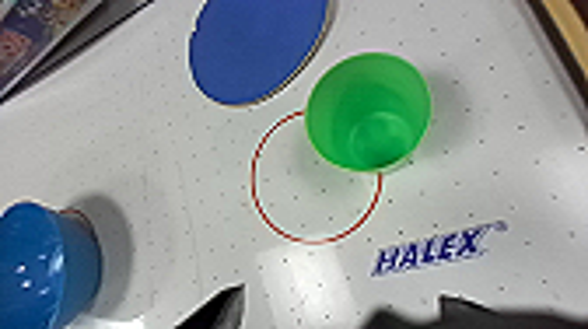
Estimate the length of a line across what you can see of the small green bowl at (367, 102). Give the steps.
Physical size ~ 8.2 cm
Edge pixels: (367, 54), (367, 169)
Size in the image = 169 - 54 = 115 px
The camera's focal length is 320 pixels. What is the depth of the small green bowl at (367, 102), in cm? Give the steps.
Distance from the camera = focal length * physical size / size in the image = 320 * 8.2 / 115 = 22.8 cm
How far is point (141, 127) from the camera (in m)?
0.350
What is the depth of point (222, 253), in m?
0.284
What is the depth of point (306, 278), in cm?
24.8
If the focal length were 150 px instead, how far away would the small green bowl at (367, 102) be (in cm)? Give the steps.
Distance from the camera = focal length * physical size / size in the image = 150 * 8.2 / 115 = 10.7 cm
